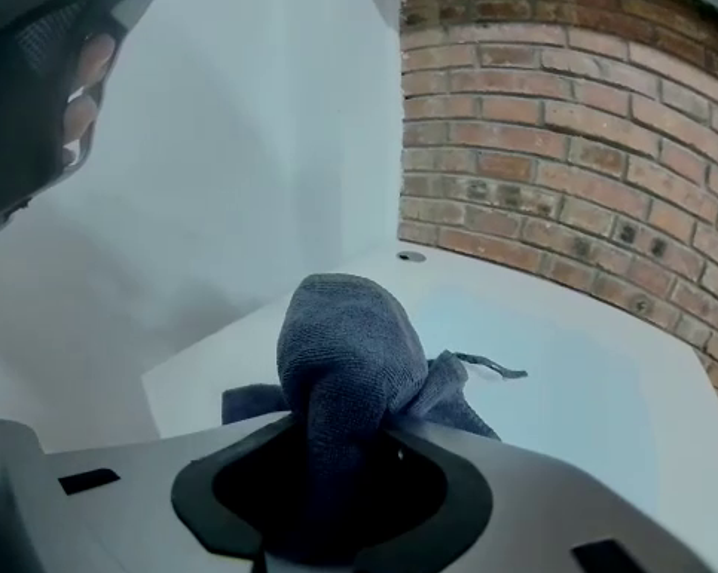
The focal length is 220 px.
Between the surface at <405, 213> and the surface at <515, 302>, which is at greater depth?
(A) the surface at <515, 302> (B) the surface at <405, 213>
(B) the surface at <405, 213>
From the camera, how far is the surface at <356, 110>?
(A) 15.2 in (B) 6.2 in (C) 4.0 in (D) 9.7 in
(A) 15.2 in
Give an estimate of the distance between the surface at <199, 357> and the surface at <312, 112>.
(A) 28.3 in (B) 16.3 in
(B) 16.3 in
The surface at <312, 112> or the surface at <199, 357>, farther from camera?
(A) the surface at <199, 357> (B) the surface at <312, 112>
(B) the surface at <312, 112>
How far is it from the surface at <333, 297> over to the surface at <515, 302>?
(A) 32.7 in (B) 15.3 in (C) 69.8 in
(B) 15.3 in
